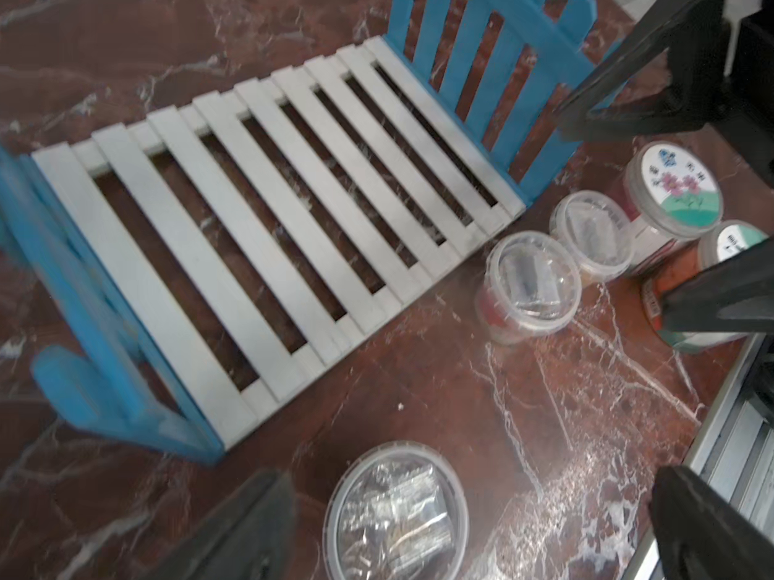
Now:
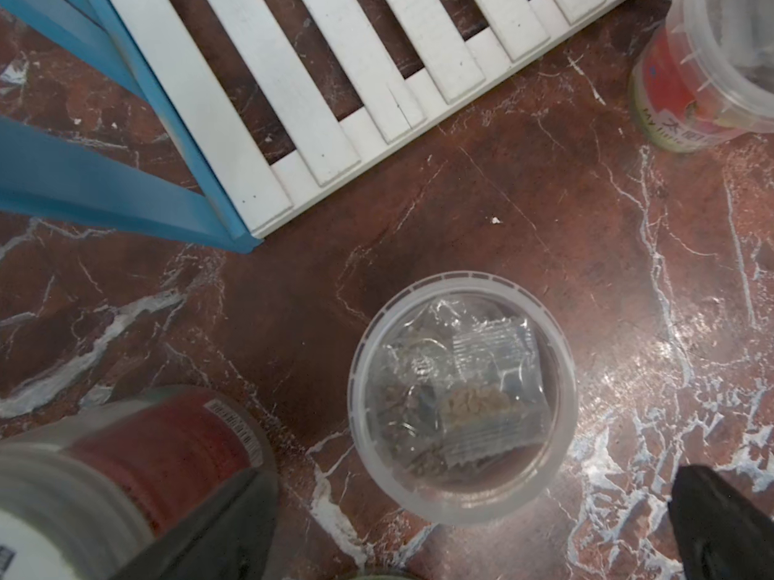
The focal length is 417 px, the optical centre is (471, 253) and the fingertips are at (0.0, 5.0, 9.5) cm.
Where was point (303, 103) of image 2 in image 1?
[264, 344]
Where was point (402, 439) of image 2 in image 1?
[361, 568]
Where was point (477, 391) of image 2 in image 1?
[406, 522]
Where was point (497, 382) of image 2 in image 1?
[418, 512]
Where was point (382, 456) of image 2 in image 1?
out of view
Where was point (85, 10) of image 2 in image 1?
[99, 296]
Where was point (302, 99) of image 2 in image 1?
[263, 341]
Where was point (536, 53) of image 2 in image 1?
[416, 297]
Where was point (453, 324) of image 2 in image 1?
[388, 479]
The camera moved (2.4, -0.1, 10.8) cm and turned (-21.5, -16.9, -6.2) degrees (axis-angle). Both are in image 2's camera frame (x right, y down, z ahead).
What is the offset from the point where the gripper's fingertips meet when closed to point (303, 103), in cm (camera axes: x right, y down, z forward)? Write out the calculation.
Same point in image 1: (264, 344)
Lens distortion: small
Corrected for the turn = (264, 344) rotated by (21.5, 16.9, 6.2) degrees = (403, 169)
Disparity in x = 403 - 303 = 100 px
Pixels from centre = 403 - 471 = -68 px
Depth = (focal length · move right - pixels from centre · move ahead) / disparity = (417 · 2.4 - (-68) · 10.8) / 100 = (1000.8 - (-734.4)) / 100 = 1735.2 / 100 = 17.4 cm
Right of the camera ≈ -7.0 cm
Down from the camera ≈ -5.9 cm
From the fingertips = (right, down, depth) - fingertips = (-7.0, -5.9, 17.4) - (0.0, 5.0, 9.5) = (-7.0, -10.9, 7.9) cm
Between the fingers? no
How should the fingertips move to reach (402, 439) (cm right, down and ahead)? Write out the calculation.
Same point in image 1: (361, 568)
Lens distortion: small, but non-square pixels can throw off triangulation
Depth by eye ≈ 12.3 cm
Right of the camera ≈ -2.0 cm
Down from the camera ≈ 5.1 cm
From the fingertips = (right, down, depth) - fingertips = (-2.0, 5.1, 12.3) - (0.0, 5.0, 9.5) = (-2.0, 0.1, 2.8) cm
Between the fingers? no
